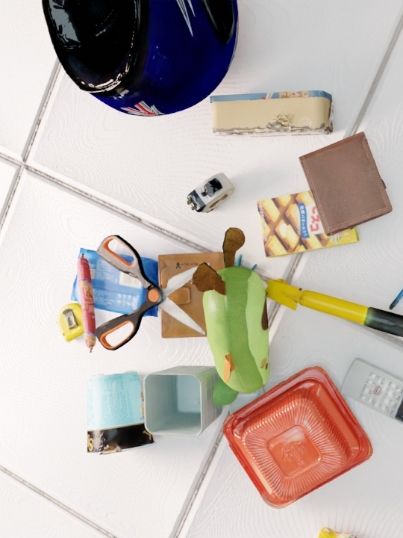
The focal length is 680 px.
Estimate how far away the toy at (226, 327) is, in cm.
95.4
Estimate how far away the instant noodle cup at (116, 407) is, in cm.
107.4
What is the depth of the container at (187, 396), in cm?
103.0
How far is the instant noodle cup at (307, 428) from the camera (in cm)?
99.4
